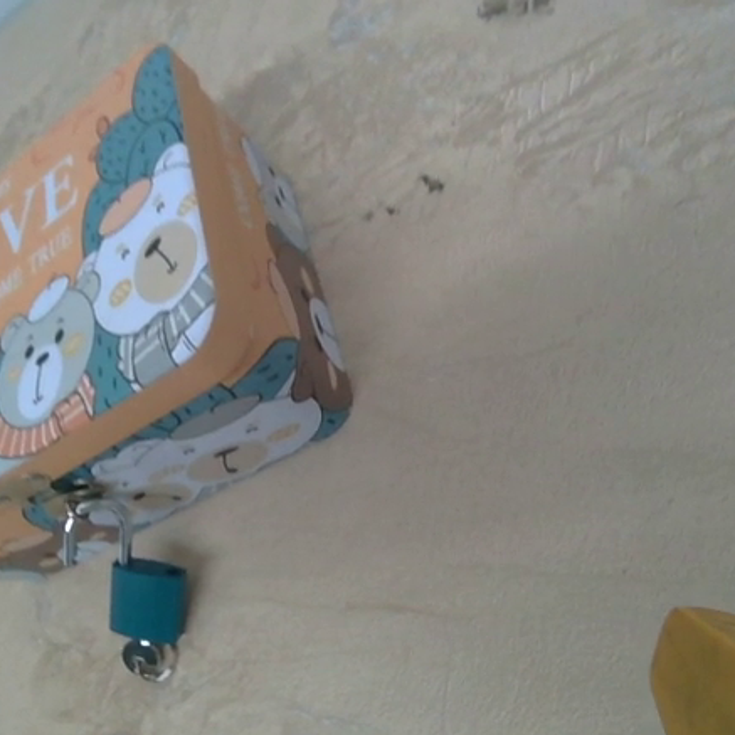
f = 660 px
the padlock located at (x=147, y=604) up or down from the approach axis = down
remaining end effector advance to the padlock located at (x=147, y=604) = 9.3 centimetres
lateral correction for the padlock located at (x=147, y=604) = 5.6 centimetres to the left
